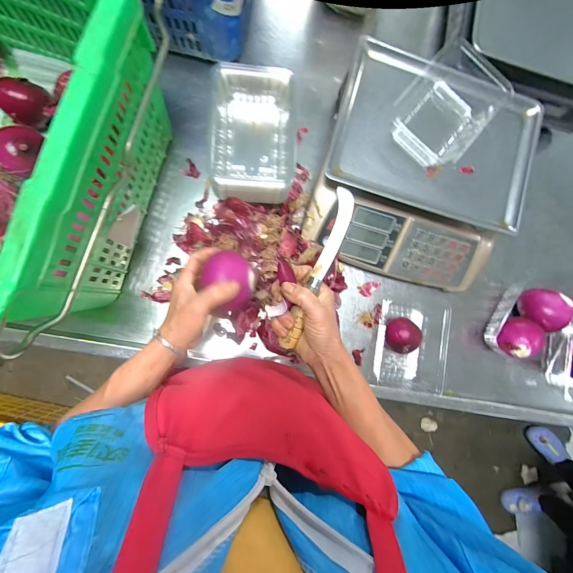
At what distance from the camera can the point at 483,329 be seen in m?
0.595

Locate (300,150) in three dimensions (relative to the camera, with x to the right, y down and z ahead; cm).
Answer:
(2.7, -26.5, 57.8)

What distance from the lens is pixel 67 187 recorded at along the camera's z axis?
10.36 inches

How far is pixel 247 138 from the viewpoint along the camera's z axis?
1.660 feet

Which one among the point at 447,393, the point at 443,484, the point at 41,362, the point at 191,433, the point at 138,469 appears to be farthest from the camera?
the point at 41,362

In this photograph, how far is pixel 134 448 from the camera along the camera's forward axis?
0.692 ft

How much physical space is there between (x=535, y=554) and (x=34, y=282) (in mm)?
2097

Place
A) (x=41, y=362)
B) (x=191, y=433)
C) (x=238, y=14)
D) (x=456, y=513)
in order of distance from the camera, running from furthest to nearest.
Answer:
1. (x=41, y=362)
2. (x=238, y=14)
3. (x=456, y=513)
4. (x=191, y=433)

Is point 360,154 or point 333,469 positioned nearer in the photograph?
point 333,469

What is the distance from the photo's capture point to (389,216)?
51.1 cm

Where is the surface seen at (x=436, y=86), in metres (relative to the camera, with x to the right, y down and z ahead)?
(0.244, -0.326, 0.485)

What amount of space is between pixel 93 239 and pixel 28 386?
123.8cm

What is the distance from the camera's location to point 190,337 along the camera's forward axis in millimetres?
353

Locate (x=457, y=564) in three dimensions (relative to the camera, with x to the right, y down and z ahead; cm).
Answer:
(12.2, 19.8, 21.2)

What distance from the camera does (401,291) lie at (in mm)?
582

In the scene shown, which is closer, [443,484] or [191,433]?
[191,433]

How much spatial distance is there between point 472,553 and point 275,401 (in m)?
0.179

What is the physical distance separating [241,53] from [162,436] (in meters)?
0.657

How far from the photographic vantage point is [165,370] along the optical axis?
35.1cm

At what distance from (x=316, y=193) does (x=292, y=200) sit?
2.31 inches

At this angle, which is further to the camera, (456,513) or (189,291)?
(189,291)

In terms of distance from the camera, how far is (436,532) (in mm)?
238

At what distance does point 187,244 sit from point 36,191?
28.3cm
